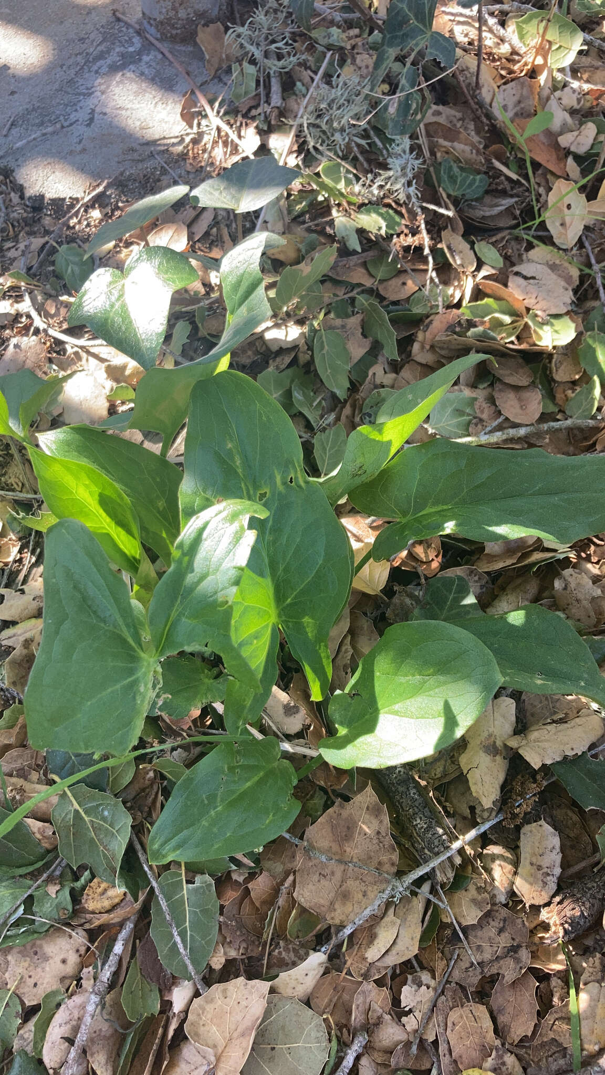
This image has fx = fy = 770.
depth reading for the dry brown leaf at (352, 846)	0.38 m
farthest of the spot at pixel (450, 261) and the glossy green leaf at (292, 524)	the spot at pixel (450, 261)
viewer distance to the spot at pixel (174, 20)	0.63 m
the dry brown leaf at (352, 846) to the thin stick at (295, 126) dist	0.49 m
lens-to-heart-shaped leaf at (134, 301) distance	0.40 m
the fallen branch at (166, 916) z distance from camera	0.37 m
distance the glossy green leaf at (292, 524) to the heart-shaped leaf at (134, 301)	0.15 m
